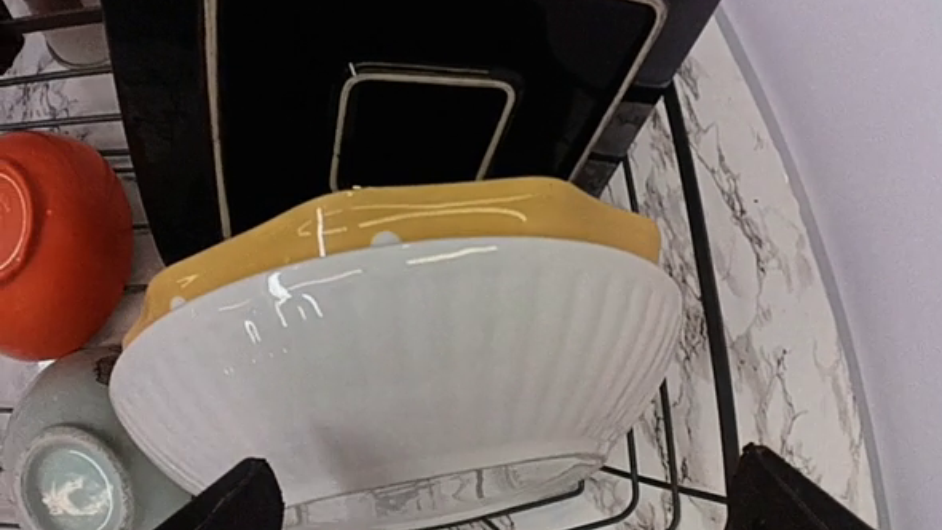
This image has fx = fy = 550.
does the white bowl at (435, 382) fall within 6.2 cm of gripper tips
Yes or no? yes
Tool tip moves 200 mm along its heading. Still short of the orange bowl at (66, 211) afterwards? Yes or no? no
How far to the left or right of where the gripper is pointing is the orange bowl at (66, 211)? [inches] In the left-right direction, the orange bowl at (66, 211) is displaced from the claw by 7.3 in to the left.
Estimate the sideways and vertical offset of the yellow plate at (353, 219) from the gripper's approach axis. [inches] To center the yellow plate at (353, 219) on the tool axis, the gripper moves 1.3 in to the left and 1.5 in up.
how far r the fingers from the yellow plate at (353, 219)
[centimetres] Straight-line range from the fingertips to the yellow plate at (353, 219): 6.2 cm.
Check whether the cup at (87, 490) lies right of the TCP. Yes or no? no
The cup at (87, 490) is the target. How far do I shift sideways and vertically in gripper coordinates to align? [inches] The sideways and vertical offset from the gripper's axis to the cup at (87, 490) is 6.3 in to the left and 2.9 in down.
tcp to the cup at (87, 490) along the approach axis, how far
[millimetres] Moving straight along its axis, the tool tip reaches the level of the cup at (87, 490) after 27 mm.
